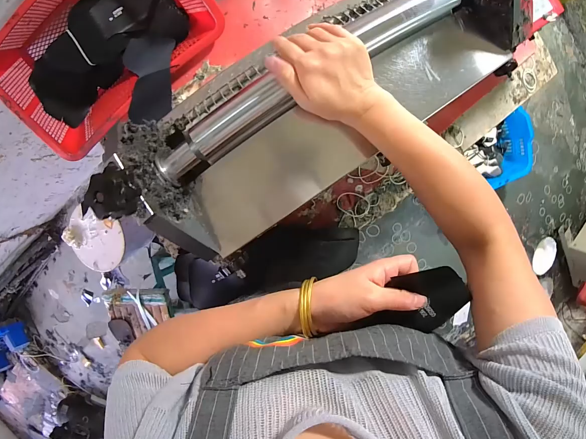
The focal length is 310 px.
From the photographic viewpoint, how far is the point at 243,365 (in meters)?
0.222

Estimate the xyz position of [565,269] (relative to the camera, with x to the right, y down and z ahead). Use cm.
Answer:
(189.4, 41.3, 151.5)

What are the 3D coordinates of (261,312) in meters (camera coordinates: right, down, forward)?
(-0.029, 0.087, 0.279)

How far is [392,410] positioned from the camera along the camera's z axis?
6.93 inches

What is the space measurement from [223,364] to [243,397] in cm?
4.0

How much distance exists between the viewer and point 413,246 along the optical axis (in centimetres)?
134.4

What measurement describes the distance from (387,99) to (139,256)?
1.340 meters

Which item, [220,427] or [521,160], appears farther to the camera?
[521,160]

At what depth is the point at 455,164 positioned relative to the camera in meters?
0.270

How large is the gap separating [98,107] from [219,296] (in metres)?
0.446

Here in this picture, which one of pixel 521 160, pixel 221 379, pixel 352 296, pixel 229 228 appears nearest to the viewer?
pixel 221 379

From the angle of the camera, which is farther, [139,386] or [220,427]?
[139,386]

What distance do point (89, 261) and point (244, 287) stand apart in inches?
31.24

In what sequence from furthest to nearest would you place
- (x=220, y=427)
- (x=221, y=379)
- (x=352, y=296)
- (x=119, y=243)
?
(x=119, y=243) → (x=352, y=296) → (x=221, y=379) → (x=220, y=427)

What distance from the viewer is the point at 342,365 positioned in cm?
22.7

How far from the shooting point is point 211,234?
0.367 metres

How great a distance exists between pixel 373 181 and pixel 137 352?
467 mm

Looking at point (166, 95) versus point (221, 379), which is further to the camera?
point (166, 95)

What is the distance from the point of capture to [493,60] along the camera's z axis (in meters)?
0.329

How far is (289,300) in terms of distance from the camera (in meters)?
0.277

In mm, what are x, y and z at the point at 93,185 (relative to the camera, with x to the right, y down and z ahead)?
(-162, -24, 211)

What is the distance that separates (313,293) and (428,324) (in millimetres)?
125

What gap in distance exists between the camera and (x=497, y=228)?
25.0cm
